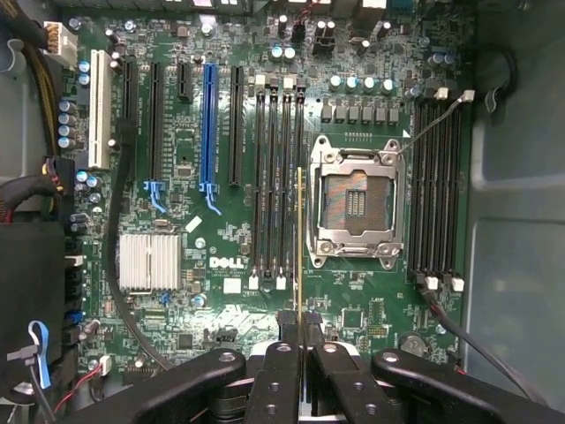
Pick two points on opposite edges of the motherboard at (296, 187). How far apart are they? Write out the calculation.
Actual size ≈ 30.8 cm
Endpoints: (77, 198), (466, 180)
Size in the image = √((466 − 77)² + (198 − 180)²) = 389 px
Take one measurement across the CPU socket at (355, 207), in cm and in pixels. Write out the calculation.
Actual size ≈ 8.3 cm
Endpoints: (354, 256), (357, 149)
Size in the image = √((357 − 354)² + (256 − 149)²) = 107 px
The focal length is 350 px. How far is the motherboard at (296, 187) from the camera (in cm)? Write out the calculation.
Depth = focal length × actual size / size in the image = 350 × 30.8 / 389 = 27.7 cm
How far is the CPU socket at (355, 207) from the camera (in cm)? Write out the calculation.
Depth = focal length × actual size / size in the image = 350 × 8.3 / 107 = 27.1 cm
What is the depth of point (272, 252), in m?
0.271
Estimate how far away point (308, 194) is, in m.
0.272
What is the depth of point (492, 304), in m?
0.248
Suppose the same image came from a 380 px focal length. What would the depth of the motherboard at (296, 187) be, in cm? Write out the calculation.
Depth = focal length × actual size / size in the image = 380 × 30.8 / 389 = 30.1 cm
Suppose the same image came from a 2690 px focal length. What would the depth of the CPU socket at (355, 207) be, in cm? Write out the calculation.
Depth = focal length × actual size / size in the image = 2690 × 8.3 / 107 = 208.7 cm
